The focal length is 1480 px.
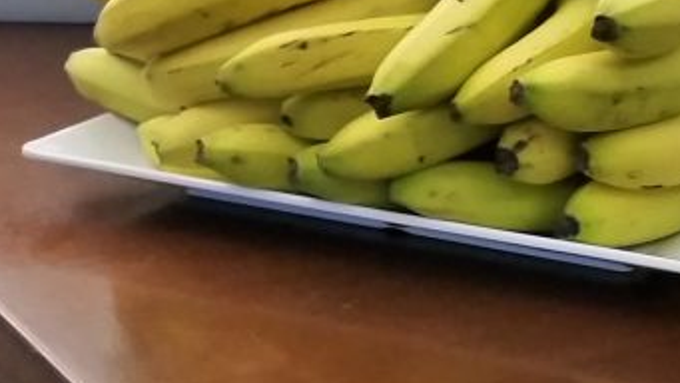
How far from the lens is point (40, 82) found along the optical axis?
970mm

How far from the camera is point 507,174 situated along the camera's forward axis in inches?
24.8

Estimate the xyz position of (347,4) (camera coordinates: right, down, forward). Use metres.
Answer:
(0.00, -0.09, 0.71)

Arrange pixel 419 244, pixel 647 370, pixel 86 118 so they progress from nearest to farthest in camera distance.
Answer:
1. pixel 647 370
2. pixel 419 244
3. pixel 86 118

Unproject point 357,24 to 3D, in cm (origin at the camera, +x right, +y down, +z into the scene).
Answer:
(1, -8, 68)

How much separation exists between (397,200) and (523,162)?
67 millimetres

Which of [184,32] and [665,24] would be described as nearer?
[665,24]

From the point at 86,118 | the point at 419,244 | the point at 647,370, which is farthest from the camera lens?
the point at 86,118

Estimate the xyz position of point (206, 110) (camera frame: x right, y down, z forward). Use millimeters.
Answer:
(-65, -39, 724)

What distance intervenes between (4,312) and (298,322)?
0.12m

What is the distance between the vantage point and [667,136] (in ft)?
2.02

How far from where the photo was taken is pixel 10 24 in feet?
3.64

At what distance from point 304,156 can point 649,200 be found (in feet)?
0.52

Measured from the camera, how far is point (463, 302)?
634 millimetres

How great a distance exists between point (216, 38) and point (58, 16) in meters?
0.42

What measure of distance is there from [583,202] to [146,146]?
229mm

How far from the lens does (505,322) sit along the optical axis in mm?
615

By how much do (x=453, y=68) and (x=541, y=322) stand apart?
4.5 inches

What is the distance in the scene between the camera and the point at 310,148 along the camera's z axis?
2.24 feet

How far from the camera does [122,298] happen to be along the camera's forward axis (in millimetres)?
646

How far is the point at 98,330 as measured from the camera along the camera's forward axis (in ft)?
2.02
